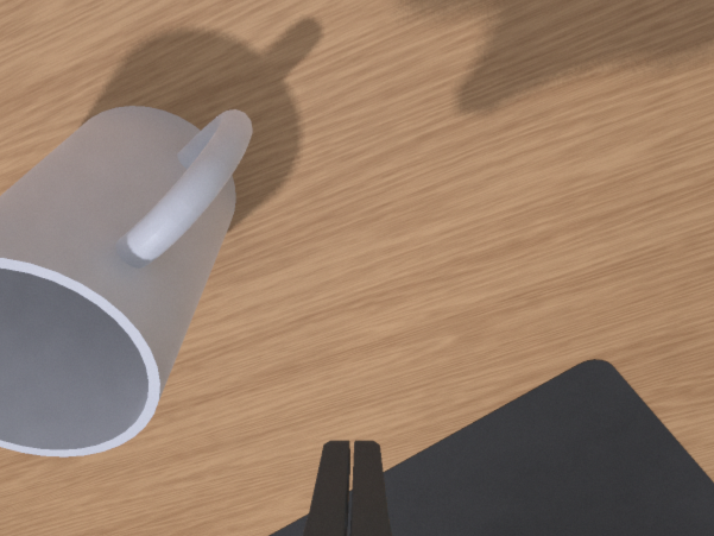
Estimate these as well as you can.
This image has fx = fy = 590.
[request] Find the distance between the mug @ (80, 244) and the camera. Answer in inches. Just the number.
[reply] 5.9
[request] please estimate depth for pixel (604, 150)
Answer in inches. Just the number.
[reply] 9.3
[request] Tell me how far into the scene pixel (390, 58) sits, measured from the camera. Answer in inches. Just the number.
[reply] 8.5
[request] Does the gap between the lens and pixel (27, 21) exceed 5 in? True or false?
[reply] True.
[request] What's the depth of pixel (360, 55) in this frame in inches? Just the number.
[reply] 8.5
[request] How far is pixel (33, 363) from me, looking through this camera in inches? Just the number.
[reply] 7.7
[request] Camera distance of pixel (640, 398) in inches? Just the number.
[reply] 12.2
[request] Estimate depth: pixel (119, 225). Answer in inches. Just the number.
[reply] 6.5
